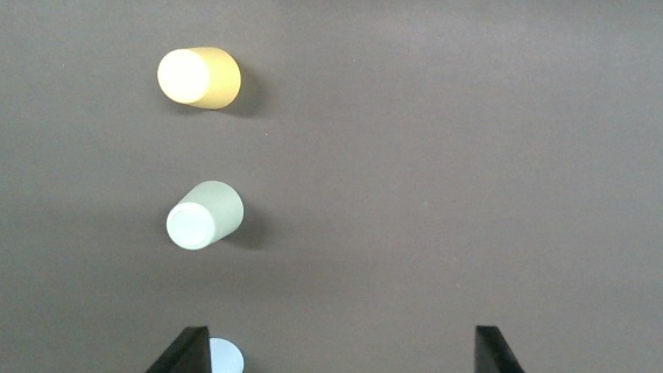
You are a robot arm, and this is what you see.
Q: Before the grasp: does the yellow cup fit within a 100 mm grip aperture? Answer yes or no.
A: Yes.
